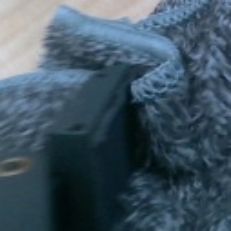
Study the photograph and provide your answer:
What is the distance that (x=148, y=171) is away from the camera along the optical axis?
0.313 ft

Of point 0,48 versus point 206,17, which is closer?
point 206,17

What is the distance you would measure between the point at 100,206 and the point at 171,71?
0.122 feet

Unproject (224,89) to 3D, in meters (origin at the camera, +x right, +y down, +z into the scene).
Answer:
(0.027, -0.006, 0.094)

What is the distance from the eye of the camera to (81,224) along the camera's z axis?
8.3cm

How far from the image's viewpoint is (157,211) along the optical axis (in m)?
0.090

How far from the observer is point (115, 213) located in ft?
0.290

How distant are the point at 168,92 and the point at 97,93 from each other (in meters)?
0.017

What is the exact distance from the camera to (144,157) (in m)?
0.096

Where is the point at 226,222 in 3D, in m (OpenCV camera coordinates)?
(0.024, 0.023, 0.082)

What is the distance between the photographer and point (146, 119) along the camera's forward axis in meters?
0.094

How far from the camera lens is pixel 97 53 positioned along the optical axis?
10.9cm

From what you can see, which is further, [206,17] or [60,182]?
[206,17]

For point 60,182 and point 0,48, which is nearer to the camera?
point 60,182

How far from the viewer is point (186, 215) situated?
0.089 meters
